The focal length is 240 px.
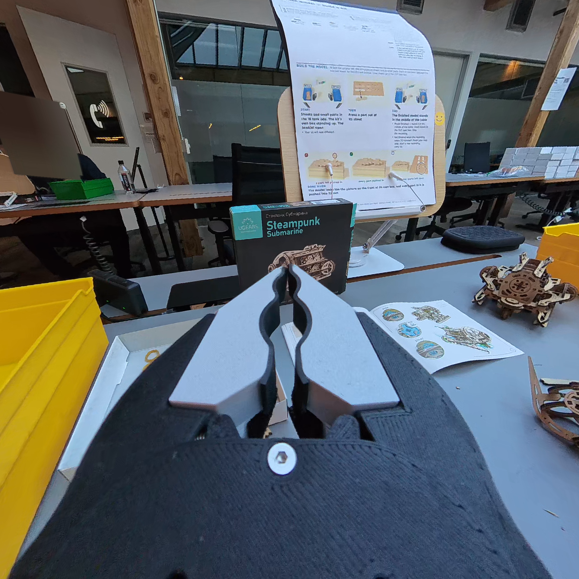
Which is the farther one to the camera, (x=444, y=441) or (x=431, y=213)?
(x=431, y=213)

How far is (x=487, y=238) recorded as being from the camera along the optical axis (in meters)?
0.625

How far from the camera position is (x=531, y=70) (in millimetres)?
4500

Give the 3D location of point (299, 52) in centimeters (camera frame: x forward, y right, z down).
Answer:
(40.0, 1.7, -39.1)

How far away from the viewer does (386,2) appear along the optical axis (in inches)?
131.50

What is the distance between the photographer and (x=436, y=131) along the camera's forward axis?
1.585ft

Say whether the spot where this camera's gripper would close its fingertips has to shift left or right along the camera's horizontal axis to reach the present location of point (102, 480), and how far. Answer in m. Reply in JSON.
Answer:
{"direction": "left", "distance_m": 0.038}

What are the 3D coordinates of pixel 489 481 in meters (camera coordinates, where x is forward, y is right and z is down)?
(0.050, 0.041, 0.040)

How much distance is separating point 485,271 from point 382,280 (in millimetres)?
182

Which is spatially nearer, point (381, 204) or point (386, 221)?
point (381, 204)

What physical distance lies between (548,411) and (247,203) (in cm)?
118.6

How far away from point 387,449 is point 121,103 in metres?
4.757

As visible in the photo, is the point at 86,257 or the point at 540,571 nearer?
the point at 540,571

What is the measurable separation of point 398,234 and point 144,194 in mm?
2840

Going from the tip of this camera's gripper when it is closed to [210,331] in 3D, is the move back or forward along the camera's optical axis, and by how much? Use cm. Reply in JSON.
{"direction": "back", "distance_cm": 6.5}

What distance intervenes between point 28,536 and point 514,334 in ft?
1.858

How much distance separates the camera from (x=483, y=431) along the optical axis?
238 millimetres

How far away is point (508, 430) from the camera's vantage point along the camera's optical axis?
238 mm

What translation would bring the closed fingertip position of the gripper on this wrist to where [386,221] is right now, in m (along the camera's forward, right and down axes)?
(0.397, 0.220, -0.139)

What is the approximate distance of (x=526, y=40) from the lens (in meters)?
4.182

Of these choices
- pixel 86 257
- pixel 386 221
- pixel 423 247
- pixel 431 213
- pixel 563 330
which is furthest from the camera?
pixel 86 257

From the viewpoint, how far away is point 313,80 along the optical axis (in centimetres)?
40.8

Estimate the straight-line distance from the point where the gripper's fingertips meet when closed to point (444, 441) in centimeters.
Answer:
11.4

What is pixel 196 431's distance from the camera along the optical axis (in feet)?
0.194

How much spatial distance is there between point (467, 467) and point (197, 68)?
4.511 metres

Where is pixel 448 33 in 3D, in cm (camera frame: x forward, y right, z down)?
(376.2, 245.9, -396.3)

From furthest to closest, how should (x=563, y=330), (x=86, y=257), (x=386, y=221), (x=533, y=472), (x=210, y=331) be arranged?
(x=86, y=257)
(x=386, y=221)
(x=563, y=330)
(x=533, y=472)
(x=210, y=331)
